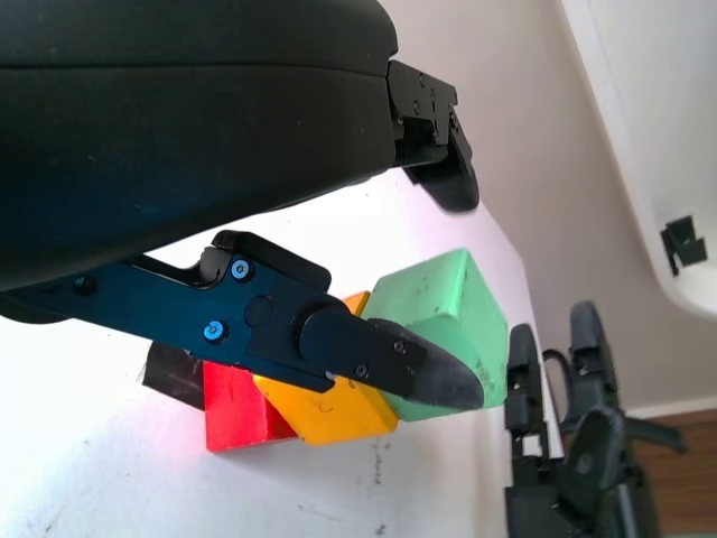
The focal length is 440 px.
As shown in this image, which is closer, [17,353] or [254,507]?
[17,353]

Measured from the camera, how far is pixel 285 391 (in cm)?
17.8

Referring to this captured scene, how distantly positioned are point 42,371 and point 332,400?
110 millimetres

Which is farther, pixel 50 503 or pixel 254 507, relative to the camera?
pixel 254 507

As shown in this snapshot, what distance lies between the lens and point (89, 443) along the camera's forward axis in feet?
0.557

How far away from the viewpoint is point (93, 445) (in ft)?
0.559

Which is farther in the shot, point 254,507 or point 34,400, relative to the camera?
point 254,507

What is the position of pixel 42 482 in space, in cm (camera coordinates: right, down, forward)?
(-11.2, 7.7, 15.4)

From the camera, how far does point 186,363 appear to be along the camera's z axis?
0.213 meters

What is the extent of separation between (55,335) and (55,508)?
62 mm

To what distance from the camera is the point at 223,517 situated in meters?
0.205

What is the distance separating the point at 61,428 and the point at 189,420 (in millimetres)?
55

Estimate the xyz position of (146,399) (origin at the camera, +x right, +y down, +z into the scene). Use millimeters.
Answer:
(-93, 59, 193)

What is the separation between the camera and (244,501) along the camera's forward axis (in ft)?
0.710

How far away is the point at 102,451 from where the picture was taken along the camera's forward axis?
6.79 inches

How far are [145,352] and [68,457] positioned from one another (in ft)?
0.162

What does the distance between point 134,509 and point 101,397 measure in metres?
0.047

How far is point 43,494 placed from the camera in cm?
15.4

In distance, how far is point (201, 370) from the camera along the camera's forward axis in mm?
217

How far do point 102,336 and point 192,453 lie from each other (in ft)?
0.219

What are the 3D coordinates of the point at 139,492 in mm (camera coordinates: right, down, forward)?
(-90, 93, 179)
